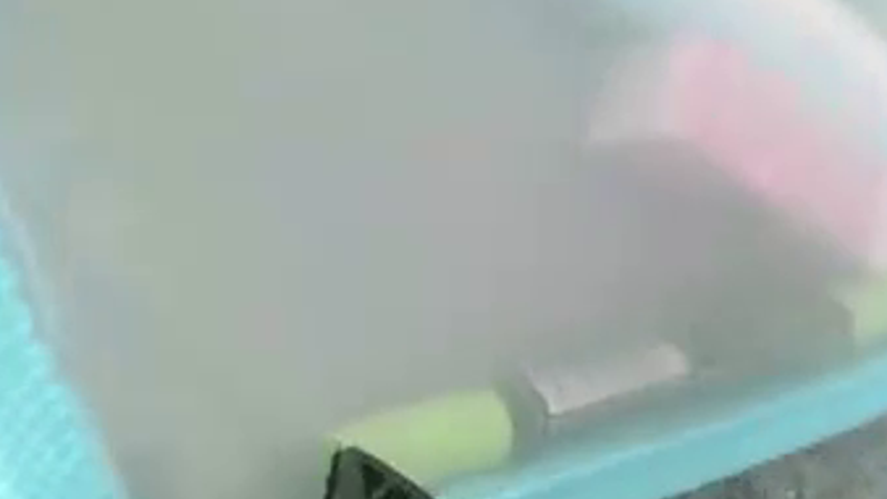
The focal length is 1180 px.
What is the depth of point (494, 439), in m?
0.19
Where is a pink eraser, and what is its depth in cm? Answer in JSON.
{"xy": [696, 98], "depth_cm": 20.7}
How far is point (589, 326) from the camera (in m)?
0.20
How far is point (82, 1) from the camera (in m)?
0.17
